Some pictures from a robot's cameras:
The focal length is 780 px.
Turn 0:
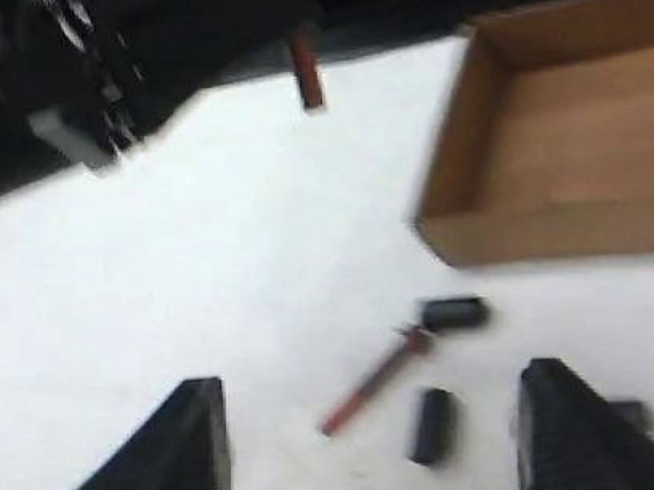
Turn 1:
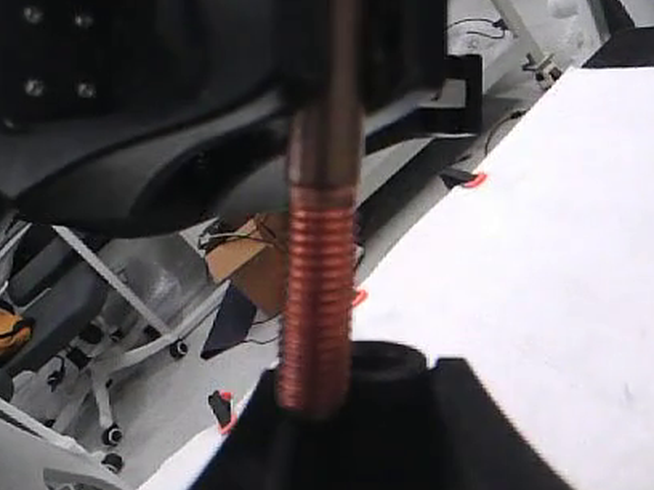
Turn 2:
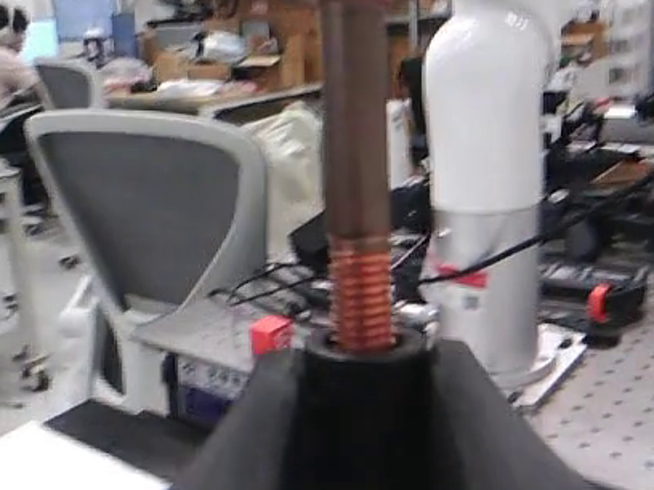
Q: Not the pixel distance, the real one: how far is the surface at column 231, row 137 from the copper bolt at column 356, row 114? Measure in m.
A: 0.788 m
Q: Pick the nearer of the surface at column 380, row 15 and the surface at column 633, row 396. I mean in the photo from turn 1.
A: the surface at column 380, row 15
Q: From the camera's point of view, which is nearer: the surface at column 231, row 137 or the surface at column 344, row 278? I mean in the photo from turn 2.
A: the surface at column 344, row 278
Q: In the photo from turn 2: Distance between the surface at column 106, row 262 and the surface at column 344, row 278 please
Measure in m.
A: 0.956 m
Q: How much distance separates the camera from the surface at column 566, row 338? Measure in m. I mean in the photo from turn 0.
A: 0.373 m
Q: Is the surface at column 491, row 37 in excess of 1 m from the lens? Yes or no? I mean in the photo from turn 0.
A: no
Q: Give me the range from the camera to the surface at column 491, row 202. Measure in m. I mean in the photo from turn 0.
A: 0.448 m
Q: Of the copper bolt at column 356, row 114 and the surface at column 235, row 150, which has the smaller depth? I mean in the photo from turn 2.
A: the copper bolt at column 356, row 114
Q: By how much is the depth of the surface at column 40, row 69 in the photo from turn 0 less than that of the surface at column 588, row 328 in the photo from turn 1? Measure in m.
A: 0.209 m
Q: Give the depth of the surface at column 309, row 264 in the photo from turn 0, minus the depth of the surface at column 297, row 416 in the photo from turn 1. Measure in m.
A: 0.399 m
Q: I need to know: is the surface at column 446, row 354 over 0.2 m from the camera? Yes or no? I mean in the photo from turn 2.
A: no
